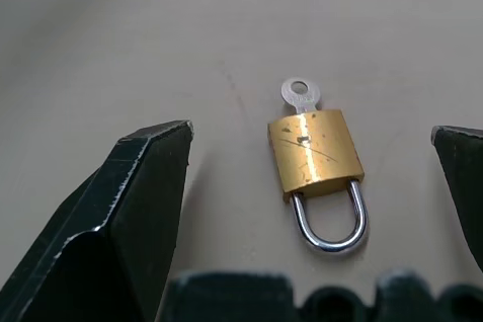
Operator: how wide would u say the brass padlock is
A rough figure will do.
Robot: around 0.02 m
